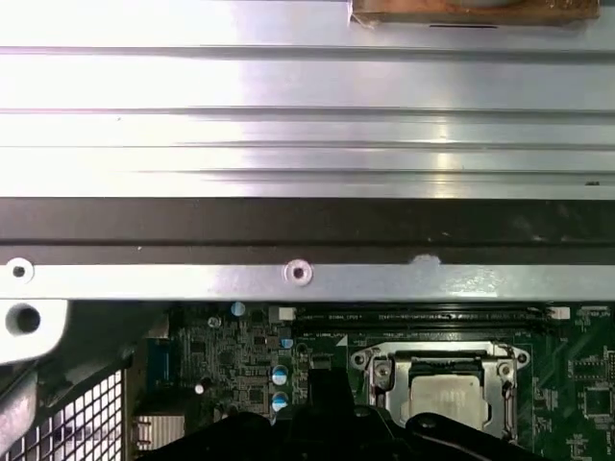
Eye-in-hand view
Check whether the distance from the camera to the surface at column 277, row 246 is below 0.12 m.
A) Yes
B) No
A

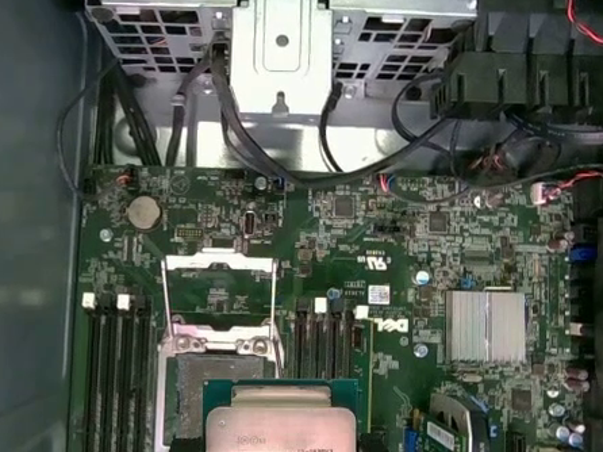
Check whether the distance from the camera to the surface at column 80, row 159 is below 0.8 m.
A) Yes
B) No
A

